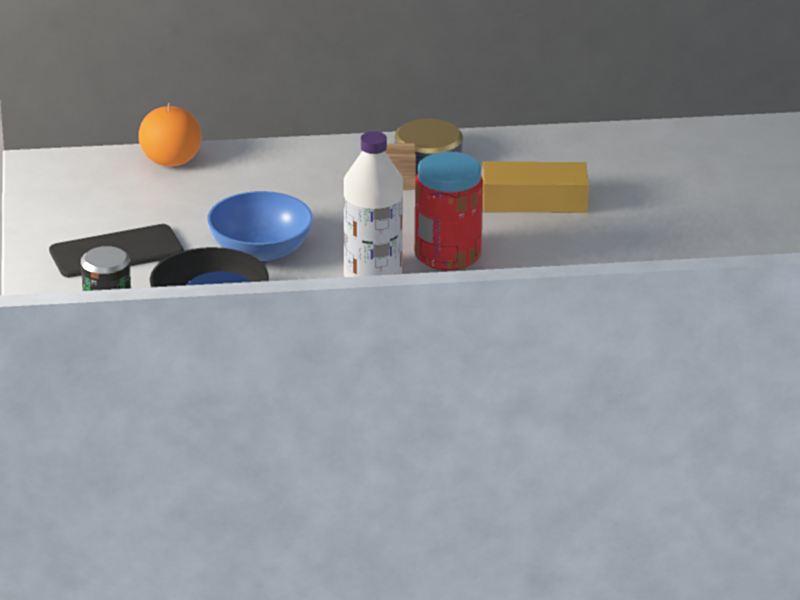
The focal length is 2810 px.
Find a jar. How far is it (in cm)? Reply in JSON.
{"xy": [448, 211], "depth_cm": 323.4}
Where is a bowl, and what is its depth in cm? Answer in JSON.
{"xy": [260, 223], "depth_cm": 335.2}
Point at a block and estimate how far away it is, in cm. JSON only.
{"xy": [535, 187], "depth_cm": 338.0}
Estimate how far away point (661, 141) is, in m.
3.553
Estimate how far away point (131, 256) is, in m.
3.289
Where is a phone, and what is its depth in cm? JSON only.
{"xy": [130, 240], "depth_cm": 332.0}
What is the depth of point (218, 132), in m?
3.867
